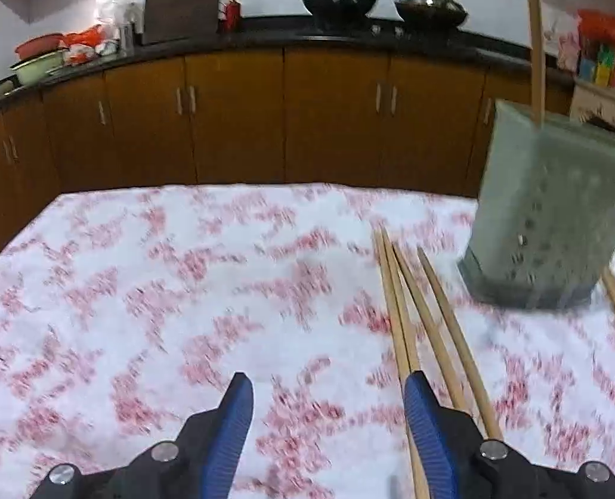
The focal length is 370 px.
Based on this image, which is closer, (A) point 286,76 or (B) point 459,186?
(A) point 286,76

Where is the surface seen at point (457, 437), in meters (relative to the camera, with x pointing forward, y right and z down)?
(0.076, 0.037, 0.046)

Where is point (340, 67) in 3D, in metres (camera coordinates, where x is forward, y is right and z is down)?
(1.225, 0.112, -0.674)

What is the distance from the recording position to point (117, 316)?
245mm

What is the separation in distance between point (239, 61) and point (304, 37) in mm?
252

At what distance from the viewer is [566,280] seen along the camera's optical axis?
237 millimetres

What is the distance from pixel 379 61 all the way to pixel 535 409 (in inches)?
51.09

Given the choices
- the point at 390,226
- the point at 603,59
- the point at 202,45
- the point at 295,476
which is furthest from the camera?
the point at 603,59

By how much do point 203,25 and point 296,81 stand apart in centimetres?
76.7

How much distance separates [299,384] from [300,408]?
17 mm

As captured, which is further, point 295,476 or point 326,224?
point 326,224

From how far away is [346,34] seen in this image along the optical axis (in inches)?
47.86

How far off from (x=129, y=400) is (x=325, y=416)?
0.118 metres

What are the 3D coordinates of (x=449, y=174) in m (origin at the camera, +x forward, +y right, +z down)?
(1.447, 0.591, -0.326)

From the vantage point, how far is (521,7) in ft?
4.560

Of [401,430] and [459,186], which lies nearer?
[401,430]

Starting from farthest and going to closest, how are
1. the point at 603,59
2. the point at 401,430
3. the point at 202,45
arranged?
the point at 603,59, the point at 202,45, the point at 401,430

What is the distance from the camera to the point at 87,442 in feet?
0.528

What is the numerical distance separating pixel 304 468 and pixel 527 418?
137mm

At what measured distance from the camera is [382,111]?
4.305 ft

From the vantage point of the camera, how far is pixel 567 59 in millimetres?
1419

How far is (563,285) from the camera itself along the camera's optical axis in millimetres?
239

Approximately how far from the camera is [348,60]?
1.208m
